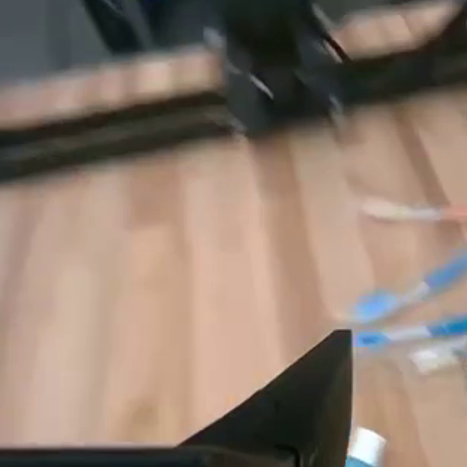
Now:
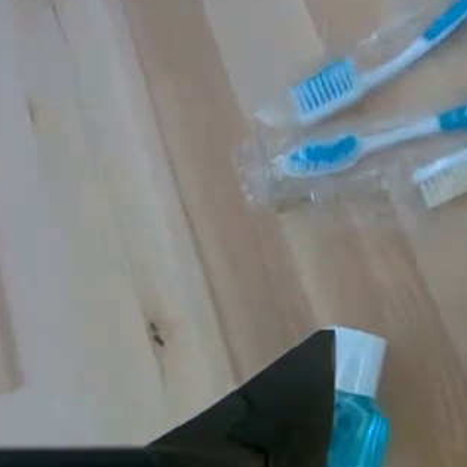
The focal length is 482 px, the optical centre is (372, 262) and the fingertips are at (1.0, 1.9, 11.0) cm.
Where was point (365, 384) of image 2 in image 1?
[374, 460]
